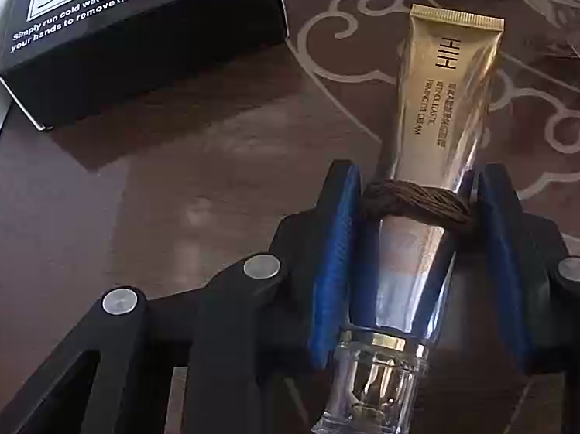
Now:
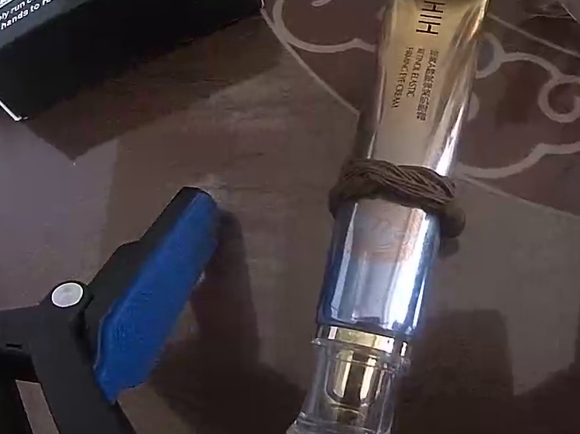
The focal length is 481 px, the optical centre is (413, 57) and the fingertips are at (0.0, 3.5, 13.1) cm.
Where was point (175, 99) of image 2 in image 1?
[199, 119]
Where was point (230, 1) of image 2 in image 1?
[259, 30]
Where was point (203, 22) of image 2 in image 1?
[233, 47]
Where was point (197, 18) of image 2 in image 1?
[225, 44]
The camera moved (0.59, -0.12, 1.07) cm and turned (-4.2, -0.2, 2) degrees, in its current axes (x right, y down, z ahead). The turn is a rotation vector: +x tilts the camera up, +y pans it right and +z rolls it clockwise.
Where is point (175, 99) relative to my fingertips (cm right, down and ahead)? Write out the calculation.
Match in image 1: (199, 119)
Lens distortion: too large to triangulate
Depth by eye ≈ 13.6 cm
Right of the camera ≈ -7.4 cm
Down from the camera ≈ 1.3 cm
Offset = (right, down, depth) - fingertips = (-7.4, 1.3, 13.6) - (0.0, 3.5, 13.1) = (-7.4, -2.2, 0.5) cm
Between the fingers? no
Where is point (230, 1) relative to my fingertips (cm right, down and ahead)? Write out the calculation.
Match in image 1: (259, 30)
Lens distortion: too large to triangulate
Depth by eye ≈ 14.5 cm
Right of the camera ≈ -5.9 cm
Down from the camera ≈ -1.8 cm
Offset = (right, down, depth) - fingertips = (-5.9, -1.8, 14.5) - (0.0, 3.5, 13.1) = (-5.9, -5.3, 1.4) cm
Between the fingers? no
